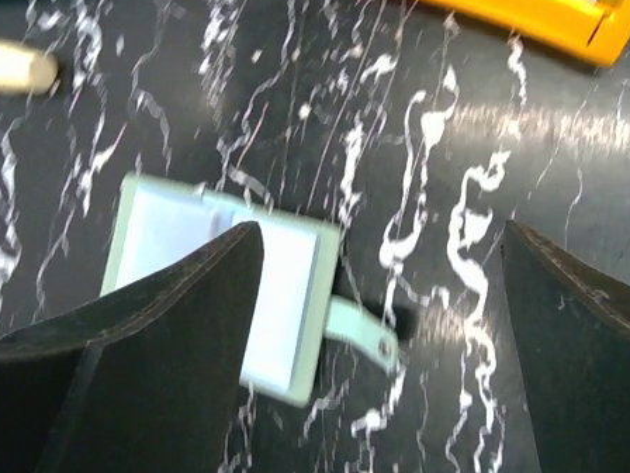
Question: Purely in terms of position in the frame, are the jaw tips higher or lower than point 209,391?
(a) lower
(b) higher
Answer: b

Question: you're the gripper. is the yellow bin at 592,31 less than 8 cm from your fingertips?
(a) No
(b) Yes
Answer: a

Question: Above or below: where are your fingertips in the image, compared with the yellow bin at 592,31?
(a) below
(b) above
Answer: a

